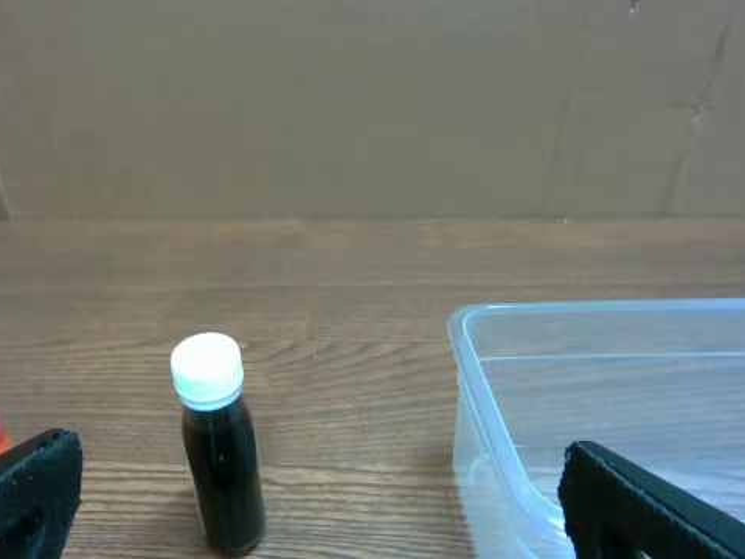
A hand reaching in from which edge of the photo is more likely to knock the white cap at (205, 357), left or right?
Left.
Which way should the gripper move sideways to back away from the white cap at (205, 357), right or left, from the camera's view?
Right.
